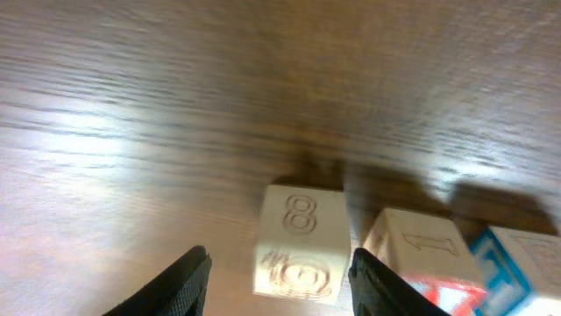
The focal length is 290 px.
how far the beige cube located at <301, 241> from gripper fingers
About 0.5 in

